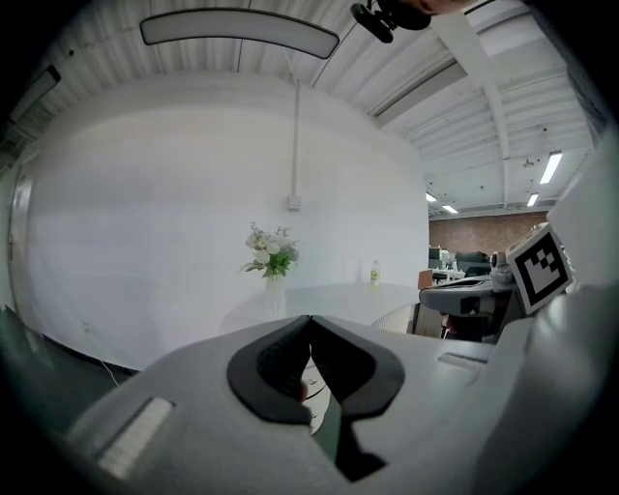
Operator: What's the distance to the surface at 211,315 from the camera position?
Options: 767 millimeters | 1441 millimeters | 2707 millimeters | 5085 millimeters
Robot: 767 millimeters
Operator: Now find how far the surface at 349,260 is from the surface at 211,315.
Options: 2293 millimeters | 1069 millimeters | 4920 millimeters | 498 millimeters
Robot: 1069 millimeters
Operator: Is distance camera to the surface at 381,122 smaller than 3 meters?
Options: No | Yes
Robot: Yes
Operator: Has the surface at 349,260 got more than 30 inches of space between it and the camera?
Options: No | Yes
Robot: Yes
